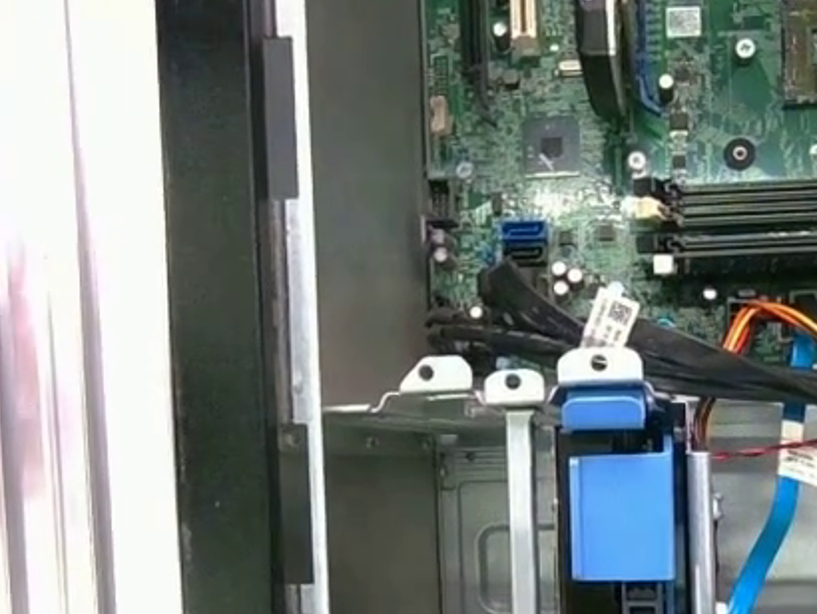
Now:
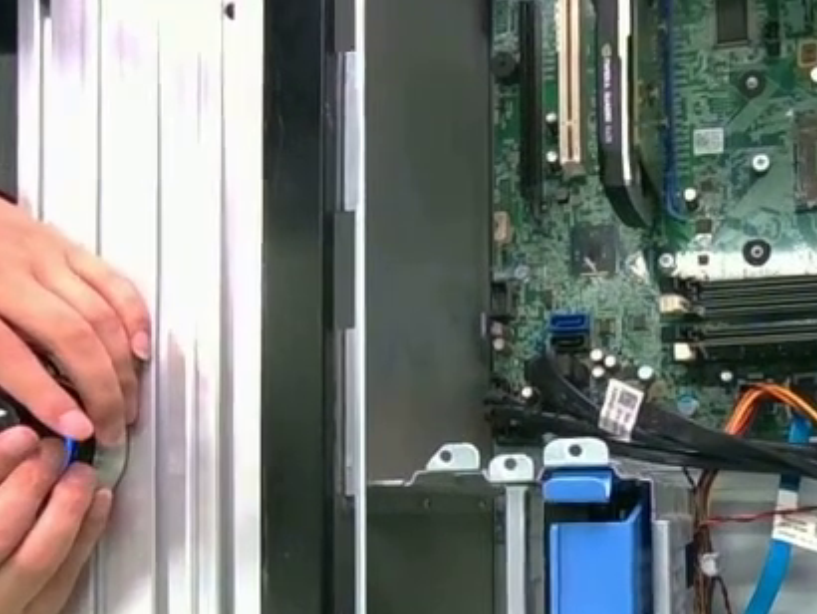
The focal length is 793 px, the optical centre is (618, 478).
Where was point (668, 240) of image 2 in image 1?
[638, 136]
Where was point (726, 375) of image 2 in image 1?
[710, 293]
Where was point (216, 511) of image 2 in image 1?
[86, 460]
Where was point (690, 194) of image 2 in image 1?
[666, 81]
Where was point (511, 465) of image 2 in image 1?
[513, 383]
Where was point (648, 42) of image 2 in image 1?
out of view
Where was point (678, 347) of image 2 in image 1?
[658, 260]
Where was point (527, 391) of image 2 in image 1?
[476, 312]
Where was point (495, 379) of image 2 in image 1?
[437, 297]
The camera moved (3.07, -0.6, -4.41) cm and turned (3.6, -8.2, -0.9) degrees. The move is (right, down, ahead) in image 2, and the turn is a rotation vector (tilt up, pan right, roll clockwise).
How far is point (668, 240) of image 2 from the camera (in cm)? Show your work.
In image 1: (638, 136)
Lens distortion: small
Without the rotation = (638, 136) rotated by (-3.6, 8.2, 0.9) degrees = (756, 191)
Disparity in x = 756 - 668 = 88 px
Pixels from centre = 756 - 618 = 138 px
Depth = (focal length * move right - pixels from centre * move ahead) / disparity = (793 * 3.07 - 138 * (-4.41)) / 88 = (2434.51 - (-608.58)) / 88 = 3043.09 / 88 = 34.6 cm
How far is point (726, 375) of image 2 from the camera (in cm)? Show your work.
In image 1: (710, 293)
Lens distortion: small
Without the rotation = (710, 293) rotated by (-3.6, 8.2, 0.9) degrees = (828, 343)
Disparity in x = 828 - 726 = 102 px
Pixels from centre = 828 - 618 = 210 px
Depth = (focal length * move right - pixels from centre * move ahead) / disparity = (793 * 3.07 - 210 * (-4.41)) / 102 = (2434.51 - (-926.1)) / 102 = 3360.61 / 102 = 32.9 cm
